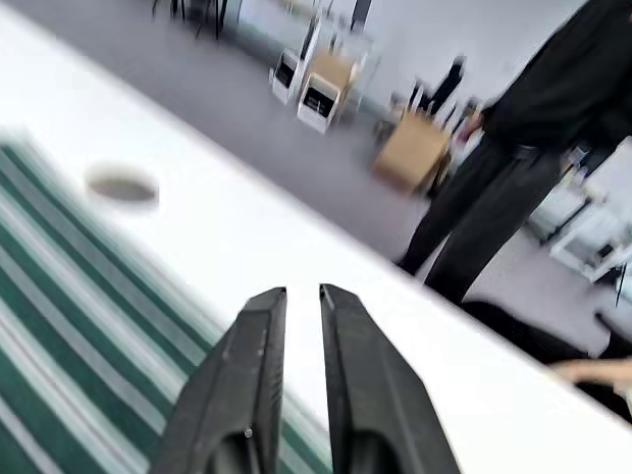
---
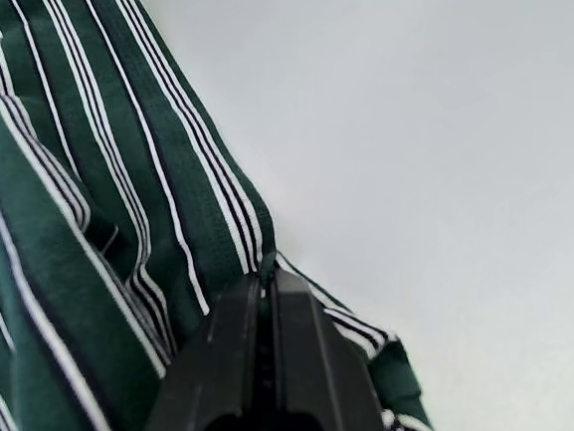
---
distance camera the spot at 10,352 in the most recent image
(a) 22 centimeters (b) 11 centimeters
(b) 11 centimeters
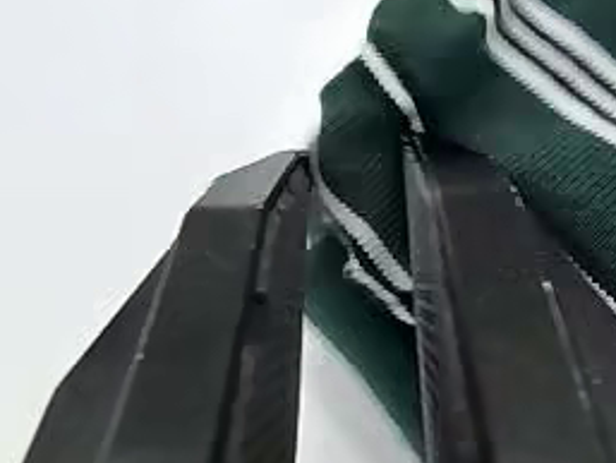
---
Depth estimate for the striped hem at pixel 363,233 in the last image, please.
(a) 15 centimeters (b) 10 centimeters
(b) 10 centimeters
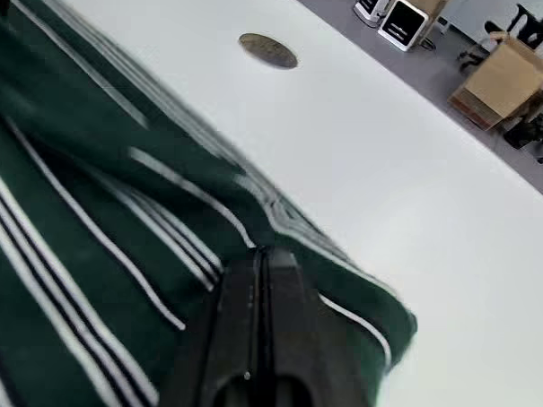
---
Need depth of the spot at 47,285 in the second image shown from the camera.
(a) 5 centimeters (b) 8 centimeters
(b) 8 centimeters
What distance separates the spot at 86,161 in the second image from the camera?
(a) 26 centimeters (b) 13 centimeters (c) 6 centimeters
(b) 13 centimeters
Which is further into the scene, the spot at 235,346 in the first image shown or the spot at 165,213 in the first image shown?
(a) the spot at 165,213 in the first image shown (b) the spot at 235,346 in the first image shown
(a) the spot at 165,213 in the first image shown
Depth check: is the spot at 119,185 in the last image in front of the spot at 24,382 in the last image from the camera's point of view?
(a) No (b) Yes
(a) No
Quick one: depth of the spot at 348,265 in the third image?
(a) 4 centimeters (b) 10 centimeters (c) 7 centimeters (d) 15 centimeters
(b) 10 centimeters
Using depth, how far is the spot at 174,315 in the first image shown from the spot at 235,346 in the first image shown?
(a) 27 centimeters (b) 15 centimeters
(b) 15 centimeters
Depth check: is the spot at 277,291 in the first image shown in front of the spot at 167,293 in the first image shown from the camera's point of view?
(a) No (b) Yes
(b) Yes
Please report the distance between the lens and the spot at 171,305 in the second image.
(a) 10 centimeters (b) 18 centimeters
(a) 10 centimeters
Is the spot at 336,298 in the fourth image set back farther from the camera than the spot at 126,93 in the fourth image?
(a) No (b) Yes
(a) No
